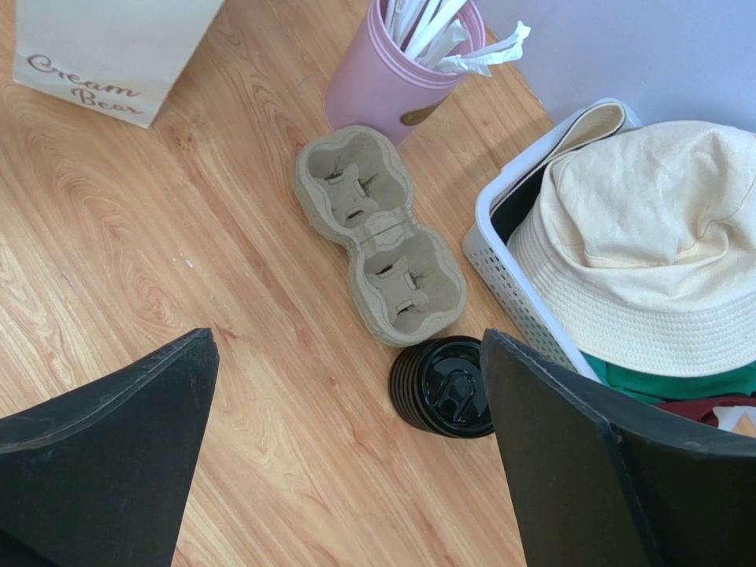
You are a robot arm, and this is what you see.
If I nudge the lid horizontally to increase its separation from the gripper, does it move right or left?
right
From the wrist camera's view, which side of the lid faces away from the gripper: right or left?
right
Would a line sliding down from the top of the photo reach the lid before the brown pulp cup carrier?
no
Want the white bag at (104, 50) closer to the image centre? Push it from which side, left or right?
left
